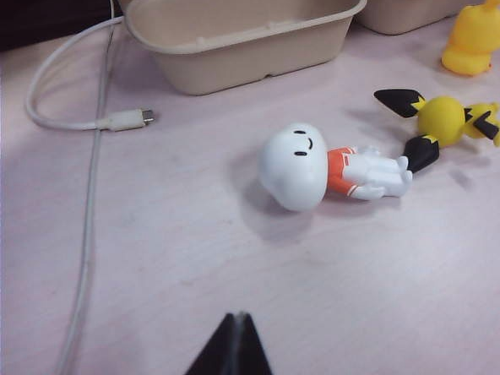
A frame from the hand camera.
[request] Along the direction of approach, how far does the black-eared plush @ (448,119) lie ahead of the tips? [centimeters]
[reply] approx. 16 cm
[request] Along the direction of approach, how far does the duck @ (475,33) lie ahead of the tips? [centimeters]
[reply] approx. 24 cm
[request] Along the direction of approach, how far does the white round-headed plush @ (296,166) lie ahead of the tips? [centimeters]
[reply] approx. 11 cm
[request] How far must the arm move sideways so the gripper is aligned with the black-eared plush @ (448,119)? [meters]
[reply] right by 0.11 m
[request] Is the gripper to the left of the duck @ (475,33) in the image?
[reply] yes
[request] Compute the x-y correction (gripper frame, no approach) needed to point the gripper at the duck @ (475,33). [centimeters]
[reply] right by 15 cm, up by 3 cm
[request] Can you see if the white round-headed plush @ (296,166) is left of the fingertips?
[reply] no
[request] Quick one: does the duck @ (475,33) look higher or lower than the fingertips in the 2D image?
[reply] higher
